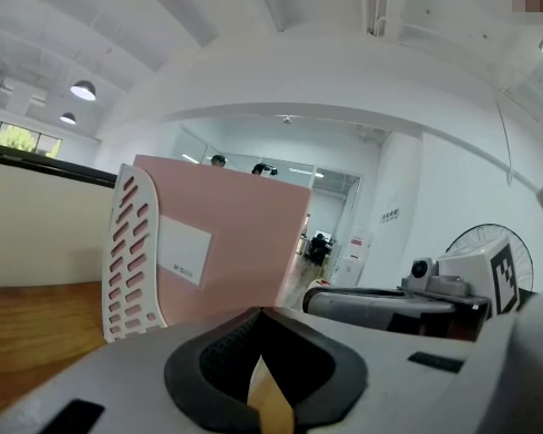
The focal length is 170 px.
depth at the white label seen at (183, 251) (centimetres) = 15
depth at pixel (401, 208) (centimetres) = 144
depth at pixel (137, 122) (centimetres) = 244
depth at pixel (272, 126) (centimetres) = 340
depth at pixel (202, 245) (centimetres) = 15
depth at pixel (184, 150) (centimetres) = 314
